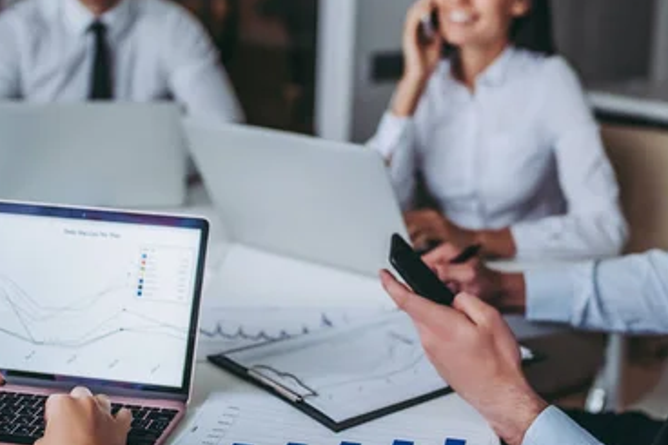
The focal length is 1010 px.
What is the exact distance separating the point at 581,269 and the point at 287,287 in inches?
18.4

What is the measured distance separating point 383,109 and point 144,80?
677mm

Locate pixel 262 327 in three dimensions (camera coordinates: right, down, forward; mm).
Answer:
(-100, 147, 1433)

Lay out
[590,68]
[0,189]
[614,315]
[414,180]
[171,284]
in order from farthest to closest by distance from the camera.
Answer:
[590,68], [414,180], [0,189], [614,315], [171,284]

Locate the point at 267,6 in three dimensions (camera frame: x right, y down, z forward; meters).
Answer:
(-0.32, -1.06, 4.94)

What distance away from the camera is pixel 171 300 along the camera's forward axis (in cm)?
116

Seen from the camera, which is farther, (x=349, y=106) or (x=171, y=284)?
(x=349, y=106)

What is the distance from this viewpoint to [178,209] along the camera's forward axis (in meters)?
2.02

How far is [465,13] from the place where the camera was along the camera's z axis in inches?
93.5

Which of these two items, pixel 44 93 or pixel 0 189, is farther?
pixel 44 93

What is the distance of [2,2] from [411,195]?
5.31 ft

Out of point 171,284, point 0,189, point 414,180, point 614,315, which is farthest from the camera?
point 414,180

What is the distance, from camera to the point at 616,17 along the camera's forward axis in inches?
154

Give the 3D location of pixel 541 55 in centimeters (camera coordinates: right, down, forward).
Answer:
(50, -40, 240)

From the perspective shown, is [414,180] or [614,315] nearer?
[614,315]

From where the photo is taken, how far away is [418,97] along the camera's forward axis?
2428 mm

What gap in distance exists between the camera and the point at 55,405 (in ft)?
3.37

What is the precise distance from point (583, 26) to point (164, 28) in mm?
1706

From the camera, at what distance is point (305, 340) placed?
136cm

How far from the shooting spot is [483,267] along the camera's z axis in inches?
62.1

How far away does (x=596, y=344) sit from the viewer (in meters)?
2.06

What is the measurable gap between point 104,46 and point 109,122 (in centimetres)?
89

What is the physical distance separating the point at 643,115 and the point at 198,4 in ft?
8.18
